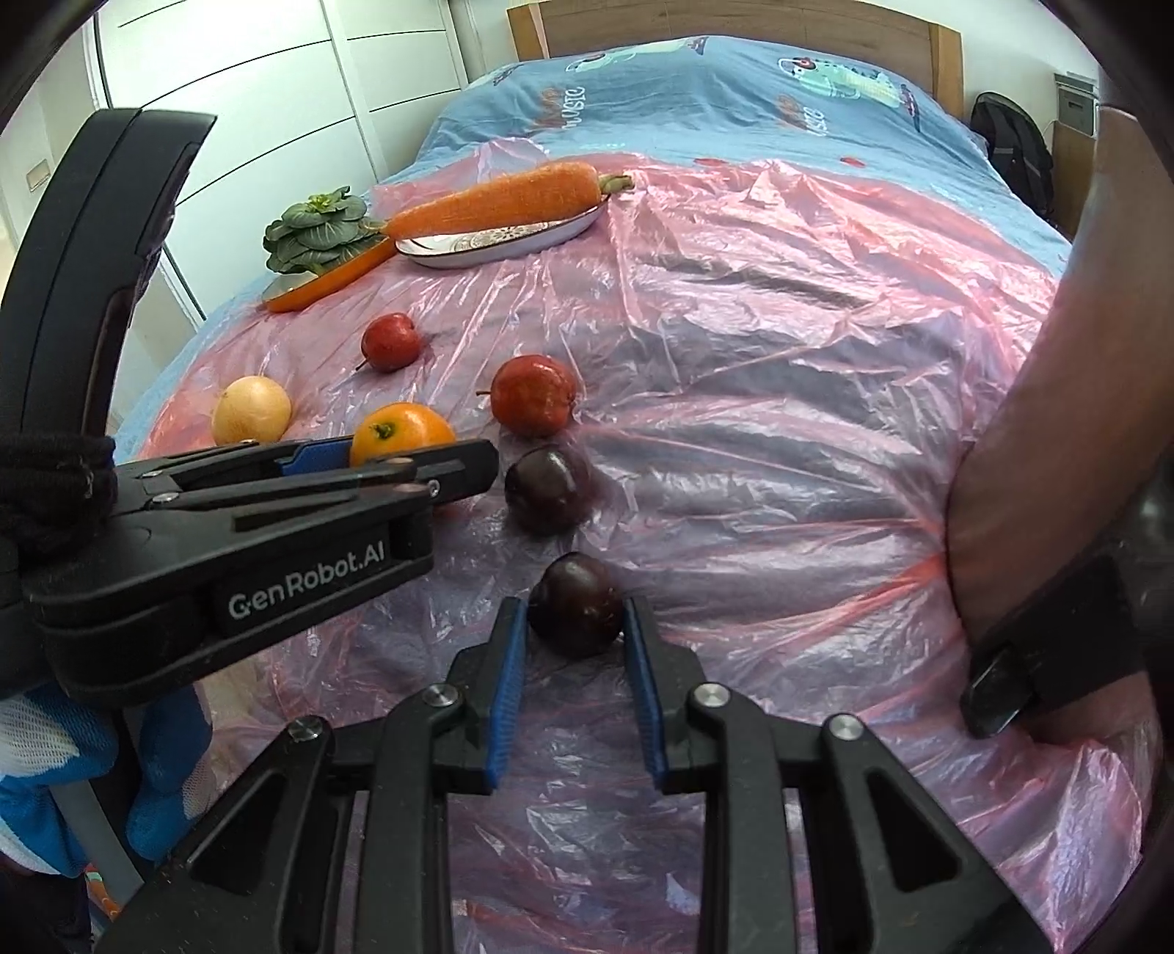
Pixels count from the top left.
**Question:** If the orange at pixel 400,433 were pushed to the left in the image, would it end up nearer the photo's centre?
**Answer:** no

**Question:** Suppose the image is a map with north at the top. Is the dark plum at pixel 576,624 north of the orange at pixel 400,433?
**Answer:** no

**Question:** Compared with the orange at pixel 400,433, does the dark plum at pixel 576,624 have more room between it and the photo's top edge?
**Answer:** yes

